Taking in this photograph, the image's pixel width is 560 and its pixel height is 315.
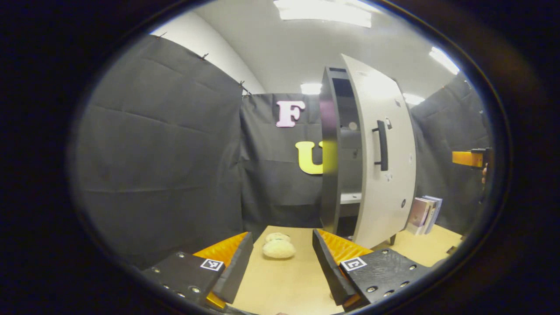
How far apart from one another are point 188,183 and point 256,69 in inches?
134.60

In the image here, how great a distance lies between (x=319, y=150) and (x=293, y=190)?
484 millimetres

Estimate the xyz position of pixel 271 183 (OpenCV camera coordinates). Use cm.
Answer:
(-6.0, 23.6, 112.9)

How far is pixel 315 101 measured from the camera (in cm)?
142.2

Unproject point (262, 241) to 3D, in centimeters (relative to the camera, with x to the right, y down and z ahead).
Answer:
(-9.7, 54.0, 66.9)

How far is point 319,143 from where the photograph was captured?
1.265 m

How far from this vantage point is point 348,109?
0.762 metres

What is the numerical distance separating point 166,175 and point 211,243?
610 millimetres

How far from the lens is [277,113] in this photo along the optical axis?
1377 millimetres

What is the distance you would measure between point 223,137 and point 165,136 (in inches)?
20.75

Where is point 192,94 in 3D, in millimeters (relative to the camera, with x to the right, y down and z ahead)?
(-623, -525, 762)

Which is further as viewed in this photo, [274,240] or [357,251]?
[274,240]

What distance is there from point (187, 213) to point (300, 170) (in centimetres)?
91.0

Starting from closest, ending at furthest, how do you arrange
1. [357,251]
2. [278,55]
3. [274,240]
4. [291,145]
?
[357,251] → [274,240] → [291,145] → [278,55]

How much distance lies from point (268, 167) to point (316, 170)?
0.413 m

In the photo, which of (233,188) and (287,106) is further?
(287,106)

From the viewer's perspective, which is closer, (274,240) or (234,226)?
(274,240)

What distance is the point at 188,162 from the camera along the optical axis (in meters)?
0.726

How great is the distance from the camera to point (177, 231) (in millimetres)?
532

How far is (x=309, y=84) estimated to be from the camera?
319.3cm

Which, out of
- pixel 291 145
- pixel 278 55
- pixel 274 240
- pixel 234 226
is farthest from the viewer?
pixel 278 55

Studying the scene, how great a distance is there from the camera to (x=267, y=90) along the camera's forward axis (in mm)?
3675

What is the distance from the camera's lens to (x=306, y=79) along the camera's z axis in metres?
3.019
